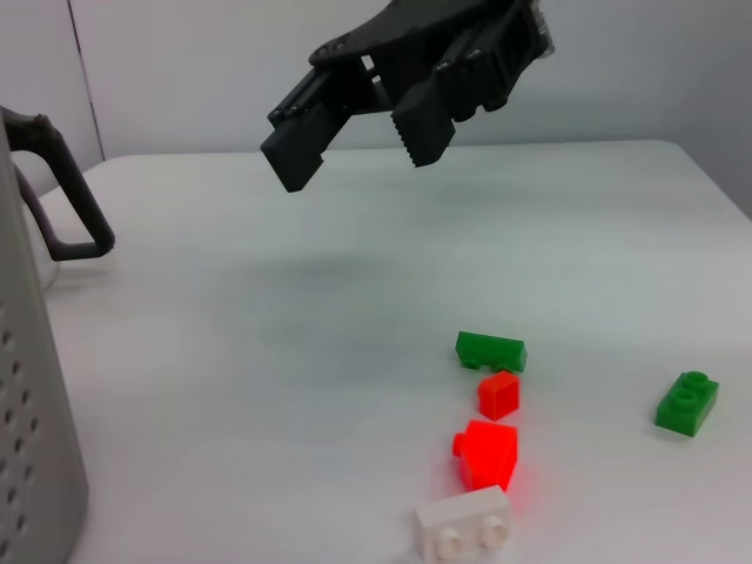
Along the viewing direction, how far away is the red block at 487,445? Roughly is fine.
Around 27 centimeters.
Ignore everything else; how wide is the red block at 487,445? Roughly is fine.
I'd say 2 centimeters.
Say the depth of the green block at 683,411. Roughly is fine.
The depth is 29 centimeters.
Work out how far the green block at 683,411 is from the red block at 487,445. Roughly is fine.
9 centimeters
